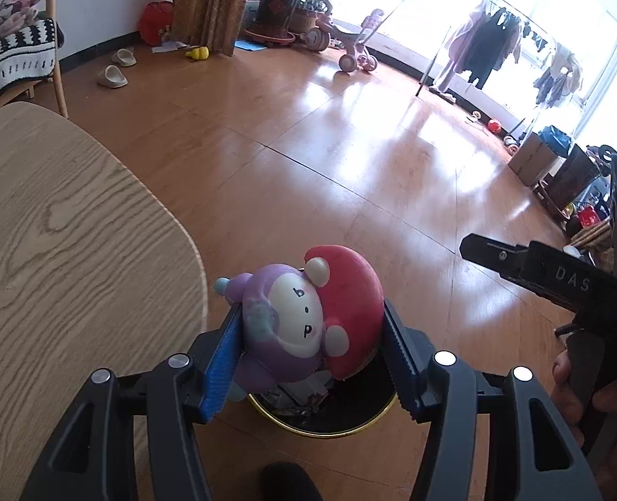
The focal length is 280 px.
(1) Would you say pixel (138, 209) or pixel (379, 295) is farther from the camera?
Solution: pixel (138, 209)
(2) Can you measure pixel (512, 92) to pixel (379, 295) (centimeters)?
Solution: 320.6 cm
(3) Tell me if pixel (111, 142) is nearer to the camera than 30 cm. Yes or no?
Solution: no
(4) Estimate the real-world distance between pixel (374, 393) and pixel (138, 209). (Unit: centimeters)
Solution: 41.4 cm
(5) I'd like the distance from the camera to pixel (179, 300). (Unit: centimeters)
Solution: 14.7 cm
